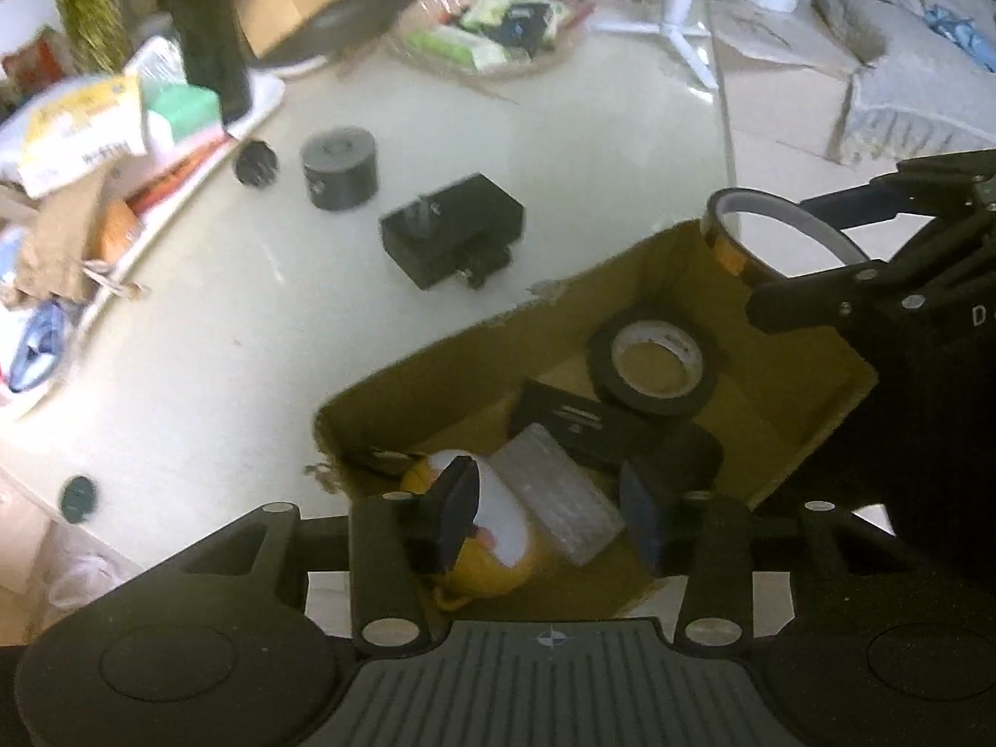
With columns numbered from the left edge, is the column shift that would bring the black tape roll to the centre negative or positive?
negative
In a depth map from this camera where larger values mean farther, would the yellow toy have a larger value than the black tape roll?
no
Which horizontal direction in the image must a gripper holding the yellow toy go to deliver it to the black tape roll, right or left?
right
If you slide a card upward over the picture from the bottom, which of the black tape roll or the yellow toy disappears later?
the black tape roll
